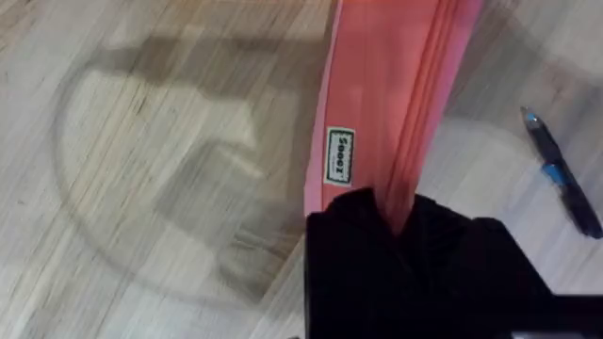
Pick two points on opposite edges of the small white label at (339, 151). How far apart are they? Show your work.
True size ≈ 3.4 cm
Opposite edges: (338, 184), (340, 127)
Size in the image = sqrt((340 - 338)^2 + (184 - 127)^2) = 57 px
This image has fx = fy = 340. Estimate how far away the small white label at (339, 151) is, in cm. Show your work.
Distance = focal length * true size / size in the image = 340 * 3.4 / 57 = 20.3 cm
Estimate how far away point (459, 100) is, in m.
0.270
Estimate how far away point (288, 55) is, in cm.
24.1
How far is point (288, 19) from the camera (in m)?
0.237
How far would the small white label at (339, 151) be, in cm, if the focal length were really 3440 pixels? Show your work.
Distance = focal length * true size / size in the image = 3440 * 3.4 / 57 = 205.2 cm
